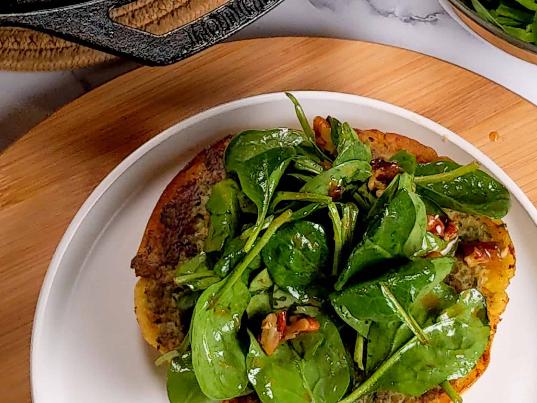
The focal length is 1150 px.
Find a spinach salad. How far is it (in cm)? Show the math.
Pixel: (330, 278)
Edge pixels: (167, 378), (499, 183)
Apparent size = √((499 - 167)² + (378 - 183)²) = 385 px
Actual size ≈ 15.3 cm
Depth = focal length × actual size / apparent size = 1150 × 15.3 / 385 = 45.7 cm
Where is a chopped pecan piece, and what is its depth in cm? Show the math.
Pixel: (272, 331)
Edge pixels: (265, 352), (280, 311)
Apparent size = √((280 - 265)² + (352 - 311)²) = 44 px
Actual size ≈ 1.7 cm
Depth = focal length × actual size / apparent size = 1150 × 1.7 / 44 = 44.4 cm
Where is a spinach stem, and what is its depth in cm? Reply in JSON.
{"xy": [373, 377], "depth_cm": 45.0}
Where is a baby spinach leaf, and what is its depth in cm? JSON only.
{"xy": [431, 356], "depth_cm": 45.5}
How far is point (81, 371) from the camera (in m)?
0.507
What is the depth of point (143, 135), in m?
0.516
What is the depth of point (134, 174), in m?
0.519
